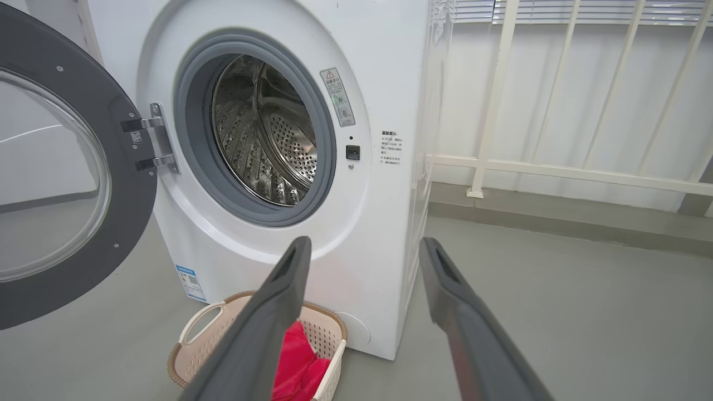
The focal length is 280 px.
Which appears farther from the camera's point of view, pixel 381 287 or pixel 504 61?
pixel 504 61

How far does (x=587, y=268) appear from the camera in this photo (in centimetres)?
95.0

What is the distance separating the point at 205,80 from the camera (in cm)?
52.0

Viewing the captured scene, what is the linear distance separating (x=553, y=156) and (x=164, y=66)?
4.770 feet

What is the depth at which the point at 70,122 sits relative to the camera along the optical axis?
1.354ft

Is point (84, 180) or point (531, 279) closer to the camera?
point (84, 180)

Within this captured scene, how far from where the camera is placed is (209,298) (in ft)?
2.490

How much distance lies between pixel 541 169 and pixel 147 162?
1.431 m

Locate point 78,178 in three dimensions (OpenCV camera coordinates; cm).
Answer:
(-46.9, -7.6, 44.5)

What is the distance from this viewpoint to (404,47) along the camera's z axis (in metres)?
0.339

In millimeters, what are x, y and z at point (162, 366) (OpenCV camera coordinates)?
(-452, 338, 627)

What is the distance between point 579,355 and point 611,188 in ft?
3.254

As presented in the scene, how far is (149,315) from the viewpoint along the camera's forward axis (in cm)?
77.4

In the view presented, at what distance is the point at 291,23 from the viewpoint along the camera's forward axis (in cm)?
38.6

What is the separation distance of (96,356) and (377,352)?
2.281ft

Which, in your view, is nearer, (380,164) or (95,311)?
(380,164)

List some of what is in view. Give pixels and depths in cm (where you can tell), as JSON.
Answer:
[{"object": "open door", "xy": [49, 177]}, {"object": "white railing", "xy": [556, 171], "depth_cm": 118.7}]

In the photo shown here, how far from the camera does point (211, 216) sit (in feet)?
2.059
